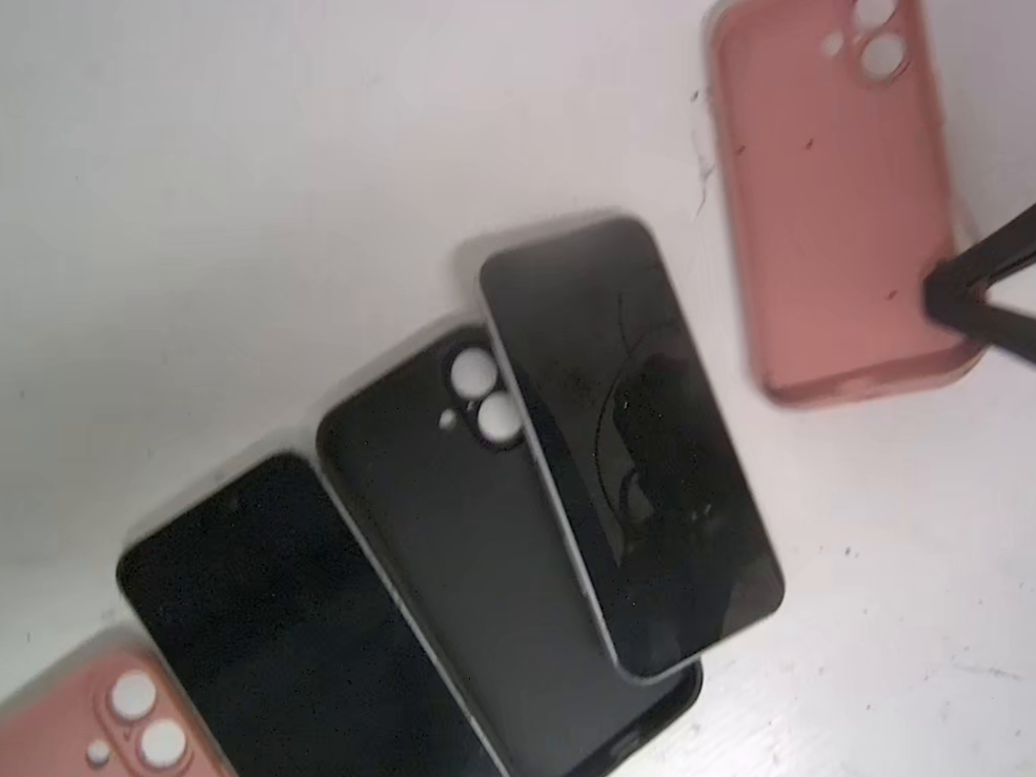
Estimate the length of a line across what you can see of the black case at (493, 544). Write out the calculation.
Actual size ~ 15.1 cm
Edges: (385, 375), (627, 755)
Size in the image = sqrt((627 - 385)**2 + (755 - 375)**2) = 451 px
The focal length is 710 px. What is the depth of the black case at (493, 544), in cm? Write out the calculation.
Distance from the camera = focal length * actual size / size in the image = 710 * 15.1 / 451 = 23.8 cm
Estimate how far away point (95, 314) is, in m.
0.244
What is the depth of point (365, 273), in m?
0.258
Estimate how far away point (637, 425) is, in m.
0.262
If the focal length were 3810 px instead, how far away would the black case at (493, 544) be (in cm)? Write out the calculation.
Distance from the camera = focal length * actual size / size in the image = 3810 * 15.1 / 451 = 127.6 cm
